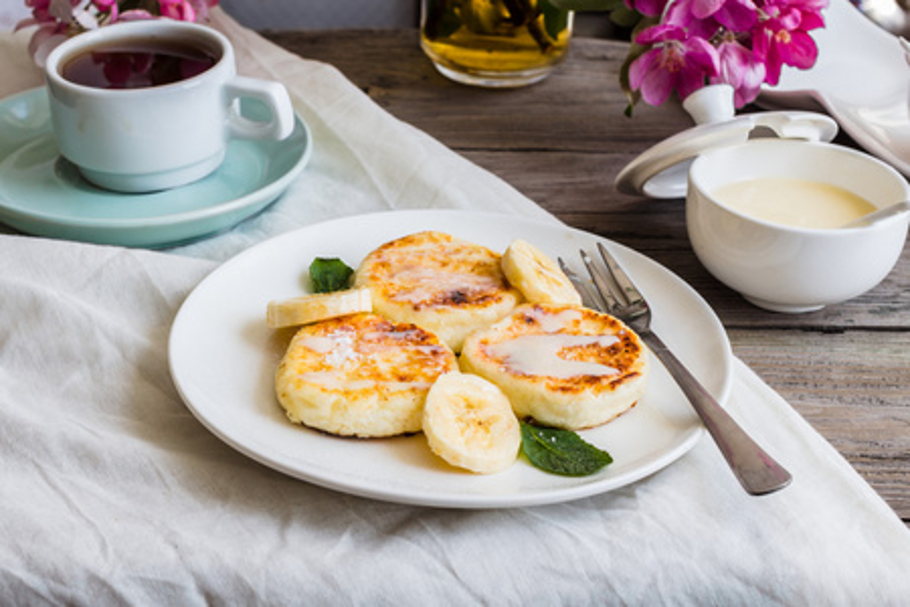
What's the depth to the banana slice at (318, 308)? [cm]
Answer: 66.1 cm
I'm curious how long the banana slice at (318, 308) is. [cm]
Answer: 4.3 cm
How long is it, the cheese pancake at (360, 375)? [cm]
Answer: 7.0 cm
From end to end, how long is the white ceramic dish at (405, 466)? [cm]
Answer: 22.3 cm
